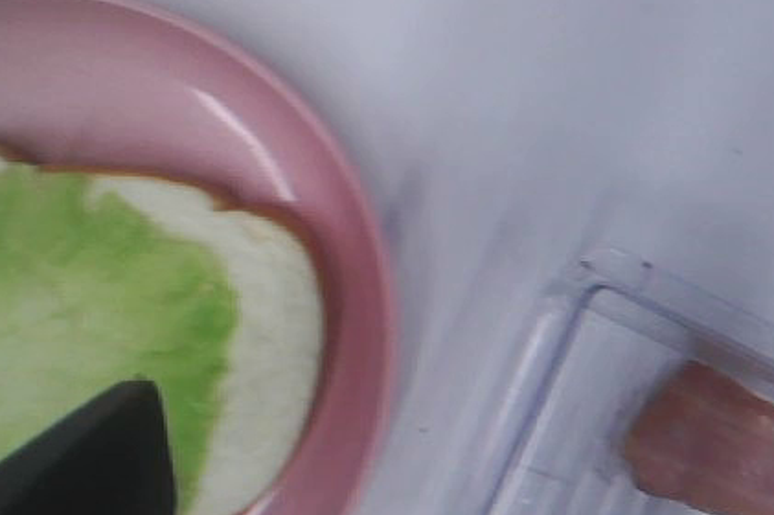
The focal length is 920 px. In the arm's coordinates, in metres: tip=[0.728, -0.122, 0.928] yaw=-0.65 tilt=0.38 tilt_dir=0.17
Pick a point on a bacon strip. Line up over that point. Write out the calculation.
Bacon strip: pixel (710, 446)
Going straight down, the gripper lands at: (348, 248)
Gap right in the image ≈ 0.130 m
Gap up in the image ≈ -0.077 m
Image right, in the arm's axes = (cos(yaw), sin(yaw)) = (cos(-0.65), sin(-0.65)) = (0.796, -0.605)
Image up, in the arm's axes = (-sin(yaw), cos(yaw)) = (0.605, 0.796)
Move = gap right × image right + gap up × image up = 0.130 × (0.796, -0.605) + (-0.077) × (0.605, 0.796) = (0.057, -0.140) m
Goal = tip + move = (0.728, -0.122) + (0.057, -0.140) = (0.785, -0.262) m
Length of the move = √(0.057² + (-0.140)²) = 0.151 m
Already lined up (within 0.02 m)? 0.151 ≥ 0.02, so no
